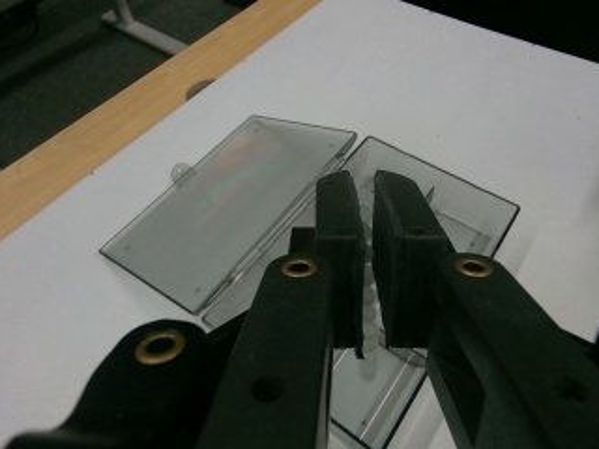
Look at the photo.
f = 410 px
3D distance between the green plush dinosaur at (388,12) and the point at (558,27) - No green plush dinosaur visible.
the tray at (470,201) depth value - 28.9 cm.
